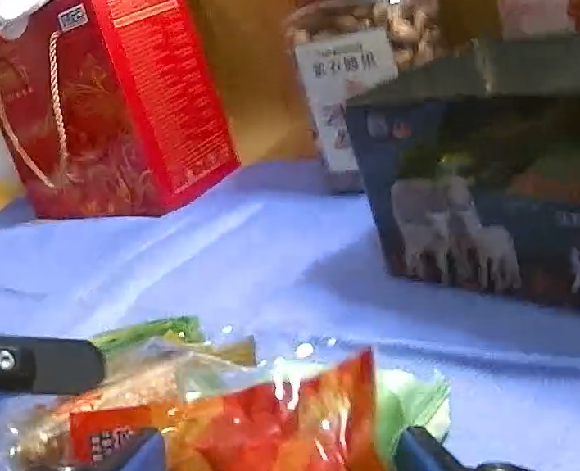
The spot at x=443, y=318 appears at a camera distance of 23.6 cm.
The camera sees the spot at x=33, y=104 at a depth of 49.4 cm.
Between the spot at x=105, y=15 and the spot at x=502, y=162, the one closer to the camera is the spot at x=502, y=162.
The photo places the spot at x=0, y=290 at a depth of 44.9 cm.
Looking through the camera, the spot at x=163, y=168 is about 46.1 cm away.
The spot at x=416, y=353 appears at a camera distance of 21.9 cm.
